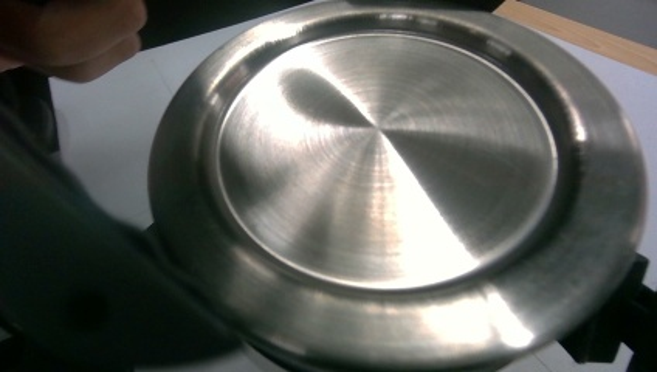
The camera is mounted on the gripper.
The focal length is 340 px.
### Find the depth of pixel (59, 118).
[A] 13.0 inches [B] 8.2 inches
A

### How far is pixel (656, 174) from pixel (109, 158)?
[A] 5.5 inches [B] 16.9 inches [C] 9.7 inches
B

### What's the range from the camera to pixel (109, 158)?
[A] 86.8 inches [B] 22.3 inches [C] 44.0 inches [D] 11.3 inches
D

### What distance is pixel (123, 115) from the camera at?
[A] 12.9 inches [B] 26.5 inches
A

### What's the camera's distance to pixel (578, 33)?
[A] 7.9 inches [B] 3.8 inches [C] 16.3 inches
C

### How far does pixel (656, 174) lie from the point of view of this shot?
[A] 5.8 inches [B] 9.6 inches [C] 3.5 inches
B

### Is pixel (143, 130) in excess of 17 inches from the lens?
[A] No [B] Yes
A

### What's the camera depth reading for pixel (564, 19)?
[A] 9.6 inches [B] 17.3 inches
B

